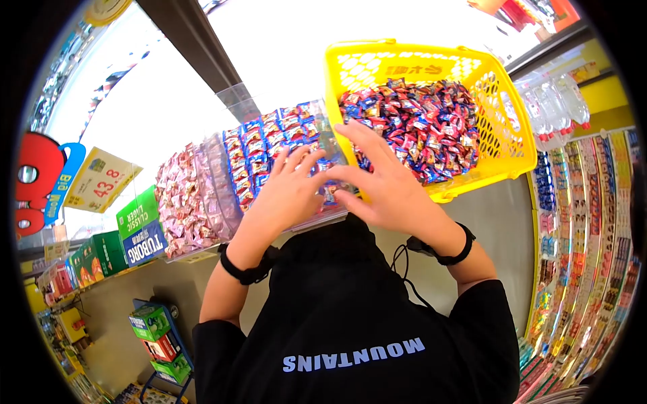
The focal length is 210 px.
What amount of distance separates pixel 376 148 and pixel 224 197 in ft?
1.19

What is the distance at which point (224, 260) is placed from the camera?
0.918 feet

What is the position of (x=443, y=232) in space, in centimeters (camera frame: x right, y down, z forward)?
(15.4, 3.1, 25.2)

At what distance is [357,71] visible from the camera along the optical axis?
13.90 inches

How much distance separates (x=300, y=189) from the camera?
295 millimetres

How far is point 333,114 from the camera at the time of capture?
0.883ft

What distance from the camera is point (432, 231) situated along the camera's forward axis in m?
0.24

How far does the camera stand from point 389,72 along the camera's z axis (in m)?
0.37

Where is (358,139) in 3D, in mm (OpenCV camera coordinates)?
(30, -79, 222)

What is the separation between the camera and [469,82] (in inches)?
15.89

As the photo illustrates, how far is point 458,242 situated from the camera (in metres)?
0.27

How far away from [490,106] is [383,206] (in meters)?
0.49

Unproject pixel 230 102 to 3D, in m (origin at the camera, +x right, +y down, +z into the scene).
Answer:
(-0.264, -0.282, 0.441)

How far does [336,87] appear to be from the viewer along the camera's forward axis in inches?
15.39

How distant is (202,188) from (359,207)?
379mm
